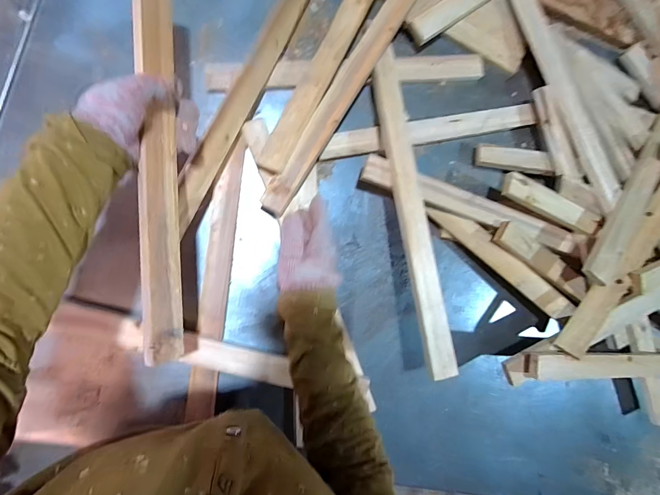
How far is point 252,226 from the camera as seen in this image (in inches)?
20.77

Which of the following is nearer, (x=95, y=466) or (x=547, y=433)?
(x=95, y=466)

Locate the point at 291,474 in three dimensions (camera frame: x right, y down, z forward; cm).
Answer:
(-2.9, 17.3, 24.2)

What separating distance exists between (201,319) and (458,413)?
48.7 centimetres

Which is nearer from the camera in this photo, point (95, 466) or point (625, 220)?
point (95, 466)

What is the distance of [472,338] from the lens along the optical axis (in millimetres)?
593

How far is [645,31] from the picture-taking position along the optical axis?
648mm

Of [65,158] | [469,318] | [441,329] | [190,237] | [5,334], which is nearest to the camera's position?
[5,334]

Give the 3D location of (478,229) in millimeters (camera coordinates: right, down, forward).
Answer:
(260, -31, 558)

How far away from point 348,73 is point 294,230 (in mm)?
304

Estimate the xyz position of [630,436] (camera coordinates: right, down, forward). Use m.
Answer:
(0.606, 0.382, 0.643)

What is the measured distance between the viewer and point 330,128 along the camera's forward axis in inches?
19.50

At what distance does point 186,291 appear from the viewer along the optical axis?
49.6cm

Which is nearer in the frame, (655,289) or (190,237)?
(190,237)

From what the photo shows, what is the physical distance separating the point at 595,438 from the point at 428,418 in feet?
1.208

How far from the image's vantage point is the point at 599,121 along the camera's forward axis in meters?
0.593

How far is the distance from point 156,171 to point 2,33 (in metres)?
0.361

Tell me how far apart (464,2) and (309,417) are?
70.4cm

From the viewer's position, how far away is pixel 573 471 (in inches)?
24.43

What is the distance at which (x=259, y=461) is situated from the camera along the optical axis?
0.246 m

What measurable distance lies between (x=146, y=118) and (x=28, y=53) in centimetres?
29.3

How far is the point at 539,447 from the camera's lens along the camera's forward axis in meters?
0.605

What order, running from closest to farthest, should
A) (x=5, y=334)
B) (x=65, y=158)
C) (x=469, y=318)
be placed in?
(x=5, y=334), (x=65, y=158), (x=469, y=318)
